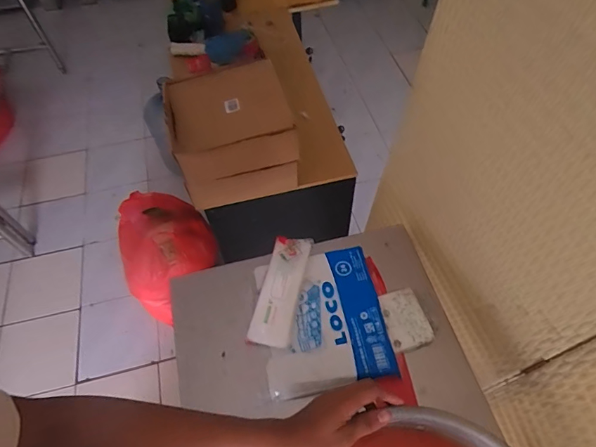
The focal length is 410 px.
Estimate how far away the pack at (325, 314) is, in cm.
74.4
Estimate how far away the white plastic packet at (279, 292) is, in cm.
76.6
